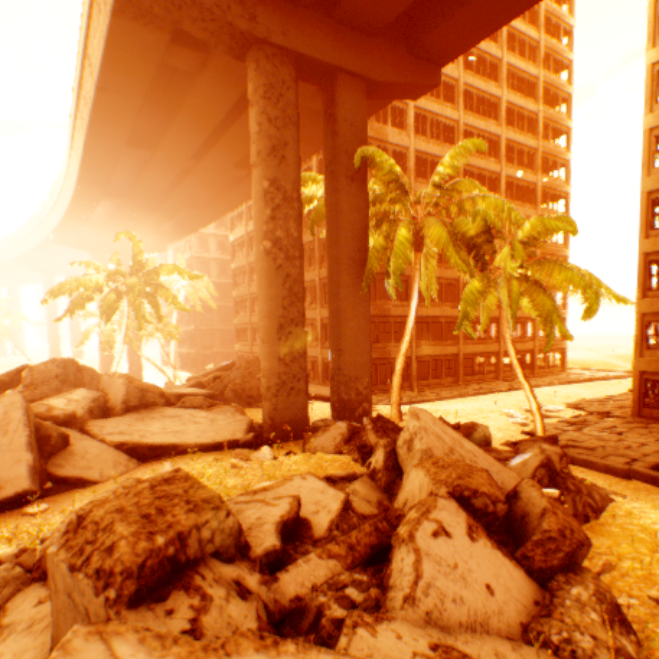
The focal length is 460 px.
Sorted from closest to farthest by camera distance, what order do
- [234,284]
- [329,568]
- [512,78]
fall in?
[329,568]
[512,78]
[234,284]

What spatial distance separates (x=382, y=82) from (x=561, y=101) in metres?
35.7

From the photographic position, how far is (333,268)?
18248 mm

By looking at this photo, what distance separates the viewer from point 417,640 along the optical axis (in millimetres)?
3930

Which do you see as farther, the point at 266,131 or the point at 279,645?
the point at 266,131

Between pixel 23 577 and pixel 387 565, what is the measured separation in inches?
182

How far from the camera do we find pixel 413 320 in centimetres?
1846

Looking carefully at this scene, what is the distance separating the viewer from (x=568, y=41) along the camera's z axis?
44.6 meters

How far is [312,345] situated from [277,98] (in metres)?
22.8

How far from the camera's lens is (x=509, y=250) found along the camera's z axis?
12644mm

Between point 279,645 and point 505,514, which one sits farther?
point 505,514

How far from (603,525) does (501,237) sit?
30.2 ft

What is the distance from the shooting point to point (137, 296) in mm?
31450

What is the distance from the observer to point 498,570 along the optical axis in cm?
530

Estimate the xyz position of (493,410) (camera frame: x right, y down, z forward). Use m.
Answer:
(9.15, 4.53, 24.38)

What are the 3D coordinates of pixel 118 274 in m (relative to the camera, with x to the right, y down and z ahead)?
(-13.25, -3.24, 31.86)

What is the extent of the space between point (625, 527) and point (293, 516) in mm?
7269

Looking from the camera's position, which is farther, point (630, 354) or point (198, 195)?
point (630, 354)

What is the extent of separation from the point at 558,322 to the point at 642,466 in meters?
6.00

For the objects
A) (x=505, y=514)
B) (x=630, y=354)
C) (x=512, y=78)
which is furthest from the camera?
(x=630, y=354)

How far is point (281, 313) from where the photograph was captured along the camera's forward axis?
54.9ft

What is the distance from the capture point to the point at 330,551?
5.34 m

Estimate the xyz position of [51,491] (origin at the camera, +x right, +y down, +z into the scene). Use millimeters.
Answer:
(-6987, 4179, 12179)
